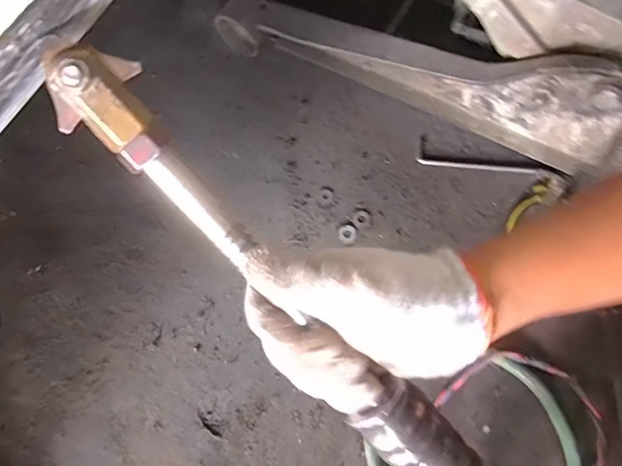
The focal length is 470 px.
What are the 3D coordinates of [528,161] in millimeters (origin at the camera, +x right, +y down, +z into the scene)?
(299, -98, 632)

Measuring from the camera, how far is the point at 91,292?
65.7 centimetres

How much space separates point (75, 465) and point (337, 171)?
19.69 inches

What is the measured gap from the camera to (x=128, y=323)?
0.636 metres

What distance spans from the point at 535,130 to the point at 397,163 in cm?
18.7

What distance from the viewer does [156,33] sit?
0.753 metres

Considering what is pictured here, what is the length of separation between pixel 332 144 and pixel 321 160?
0.031 metres

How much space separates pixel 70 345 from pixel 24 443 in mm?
123

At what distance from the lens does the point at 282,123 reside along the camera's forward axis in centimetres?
70.7

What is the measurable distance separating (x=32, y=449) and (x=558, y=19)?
78.3 centimetres

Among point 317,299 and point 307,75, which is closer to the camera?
point 317,299

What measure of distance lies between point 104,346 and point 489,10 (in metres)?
0.623

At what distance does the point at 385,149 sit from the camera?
0.678 m

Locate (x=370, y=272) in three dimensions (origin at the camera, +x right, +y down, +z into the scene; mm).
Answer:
(29, 19, 230)

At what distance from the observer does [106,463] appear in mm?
581

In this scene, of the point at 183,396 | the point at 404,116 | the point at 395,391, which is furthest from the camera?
the point at 404,116

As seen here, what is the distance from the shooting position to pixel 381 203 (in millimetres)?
648

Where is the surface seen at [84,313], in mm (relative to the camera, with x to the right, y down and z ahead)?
(-304, 109, 648)

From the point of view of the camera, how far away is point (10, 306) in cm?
66.1

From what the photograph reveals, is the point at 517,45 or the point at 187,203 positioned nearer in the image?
the point at 187,203

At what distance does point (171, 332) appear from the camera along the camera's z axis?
0.622m

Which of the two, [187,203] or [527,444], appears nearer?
[187,203]

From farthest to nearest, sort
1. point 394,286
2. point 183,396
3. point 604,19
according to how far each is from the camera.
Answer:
1. point 183,396
2. point 604,19
3. point 394,286
